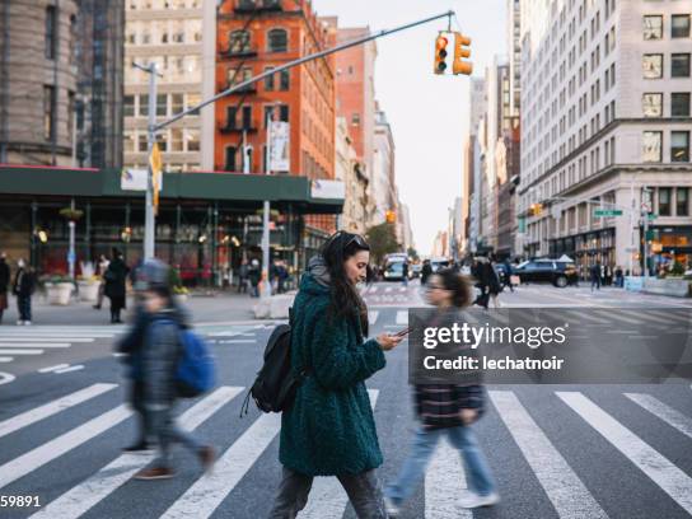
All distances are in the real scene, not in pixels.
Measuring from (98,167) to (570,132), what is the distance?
5063 cm

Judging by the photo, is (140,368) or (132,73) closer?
(140,368)

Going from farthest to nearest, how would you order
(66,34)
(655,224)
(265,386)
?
(655,224) > (66,34) > (265,386)

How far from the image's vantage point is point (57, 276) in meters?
28.5

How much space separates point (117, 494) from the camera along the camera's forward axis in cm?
552

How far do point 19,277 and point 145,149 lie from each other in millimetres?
45382

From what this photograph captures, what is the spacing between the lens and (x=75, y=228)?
42.1 m

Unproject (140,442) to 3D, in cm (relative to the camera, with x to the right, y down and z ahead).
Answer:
(-189, 168, 654)

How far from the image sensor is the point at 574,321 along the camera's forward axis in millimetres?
7589

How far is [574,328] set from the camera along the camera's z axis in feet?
20.9

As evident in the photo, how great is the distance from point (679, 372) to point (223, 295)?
27.4 meters

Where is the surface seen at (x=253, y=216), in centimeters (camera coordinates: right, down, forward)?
(-627, -290, 4825)

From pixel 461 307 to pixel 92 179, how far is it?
110ft

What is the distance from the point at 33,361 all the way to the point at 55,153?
29.4 metres

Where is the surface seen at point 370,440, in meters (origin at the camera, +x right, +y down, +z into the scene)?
(0.13, 0.93, 3.67)

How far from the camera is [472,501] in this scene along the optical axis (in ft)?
17.1

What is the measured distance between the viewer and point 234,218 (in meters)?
47.6

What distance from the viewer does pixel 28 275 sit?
769 inches

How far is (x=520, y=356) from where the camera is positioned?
5867mm

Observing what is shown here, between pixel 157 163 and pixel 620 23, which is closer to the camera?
pixel 157 163

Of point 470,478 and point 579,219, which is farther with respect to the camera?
point 579,219

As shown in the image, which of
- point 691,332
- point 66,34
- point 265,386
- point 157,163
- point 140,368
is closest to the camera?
point 265,386

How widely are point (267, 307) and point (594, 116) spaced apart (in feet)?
174
